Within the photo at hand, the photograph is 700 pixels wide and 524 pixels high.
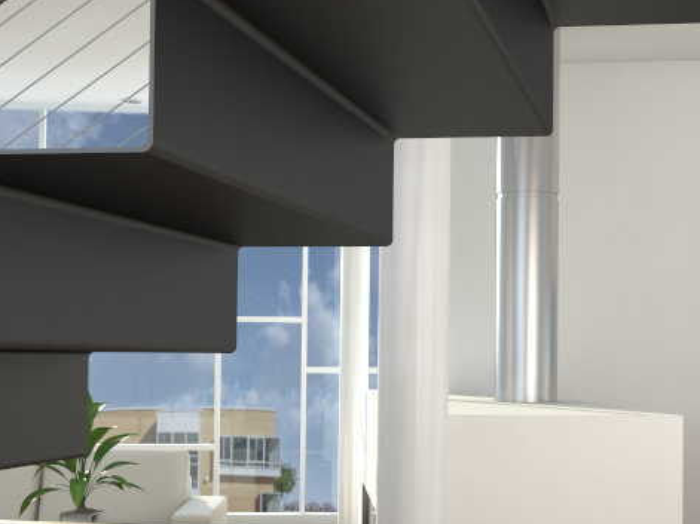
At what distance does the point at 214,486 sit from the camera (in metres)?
7.73

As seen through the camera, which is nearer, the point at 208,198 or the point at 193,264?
the point at 208,198

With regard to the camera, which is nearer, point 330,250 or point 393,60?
point 393,60

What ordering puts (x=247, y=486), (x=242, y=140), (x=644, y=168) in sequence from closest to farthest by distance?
(x=242, y=140), (x=644, y=168), (x=247, y=486)

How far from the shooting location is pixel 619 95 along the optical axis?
17.3 feet

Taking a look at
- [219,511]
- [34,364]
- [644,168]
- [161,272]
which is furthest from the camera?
[219,511]

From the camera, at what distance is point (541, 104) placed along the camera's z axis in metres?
1.83

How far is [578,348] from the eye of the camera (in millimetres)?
5248

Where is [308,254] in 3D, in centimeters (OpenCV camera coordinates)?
(-24, -4, 788)

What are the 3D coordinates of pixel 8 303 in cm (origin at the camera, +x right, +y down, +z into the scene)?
(-35, 4, 141)

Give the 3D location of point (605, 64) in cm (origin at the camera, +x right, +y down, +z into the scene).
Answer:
(104, -80, 531)

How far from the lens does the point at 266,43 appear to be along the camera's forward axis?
144 centimetres

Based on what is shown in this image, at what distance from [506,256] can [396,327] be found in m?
1.85

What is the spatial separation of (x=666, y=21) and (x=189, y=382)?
6.12 metres

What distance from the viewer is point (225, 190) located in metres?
1.40

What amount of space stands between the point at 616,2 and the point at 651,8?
0.20ft

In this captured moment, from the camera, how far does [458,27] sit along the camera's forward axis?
136cm

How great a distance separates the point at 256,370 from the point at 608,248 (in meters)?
3.09

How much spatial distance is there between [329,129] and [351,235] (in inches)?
8.8

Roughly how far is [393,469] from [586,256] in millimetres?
2757

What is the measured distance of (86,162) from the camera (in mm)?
1217

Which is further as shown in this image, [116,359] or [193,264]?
[116,359]

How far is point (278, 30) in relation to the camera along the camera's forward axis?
1.40 metres
